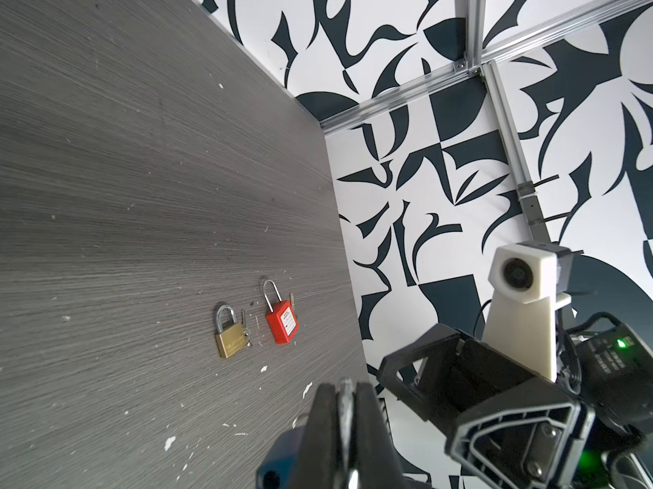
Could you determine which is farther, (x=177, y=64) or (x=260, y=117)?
(x=260, y=117)

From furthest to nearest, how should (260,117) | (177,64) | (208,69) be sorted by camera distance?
(260,117)
(208,69)
(177,64)

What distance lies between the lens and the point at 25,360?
0.20 meters

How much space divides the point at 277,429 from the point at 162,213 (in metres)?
0.29

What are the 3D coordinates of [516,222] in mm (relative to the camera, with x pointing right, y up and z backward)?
(449, 49, -651)

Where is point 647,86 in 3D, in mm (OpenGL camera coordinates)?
(674, 310, -557)

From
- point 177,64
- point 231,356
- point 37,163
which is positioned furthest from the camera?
point 177,64

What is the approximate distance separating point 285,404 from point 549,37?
2.955ft

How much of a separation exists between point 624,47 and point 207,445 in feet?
3.29

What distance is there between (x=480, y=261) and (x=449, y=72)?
0.45 metres

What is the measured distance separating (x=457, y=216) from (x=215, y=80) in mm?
590

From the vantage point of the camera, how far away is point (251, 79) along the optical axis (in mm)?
526

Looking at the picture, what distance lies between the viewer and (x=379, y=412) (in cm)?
7.8

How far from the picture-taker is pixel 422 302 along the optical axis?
0.73m

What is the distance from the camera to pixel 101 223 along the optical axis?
255mm

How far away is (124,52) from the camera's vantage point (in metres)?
0.31

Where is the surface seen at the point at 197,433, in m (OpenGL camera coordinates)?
(-0.124, -0.172, -0.291)

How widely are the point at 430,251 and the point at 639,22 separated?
2.084 feet

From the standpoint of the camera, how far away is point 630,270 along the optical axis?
554 millimetres

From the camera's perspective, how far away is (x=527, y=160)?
0.64 m

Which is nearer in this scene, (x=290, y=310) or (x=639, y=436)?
(x=639, y=436)

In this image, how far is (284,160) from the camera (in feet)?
1.86

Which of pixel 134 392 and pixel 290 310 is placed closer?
pixel 134 392
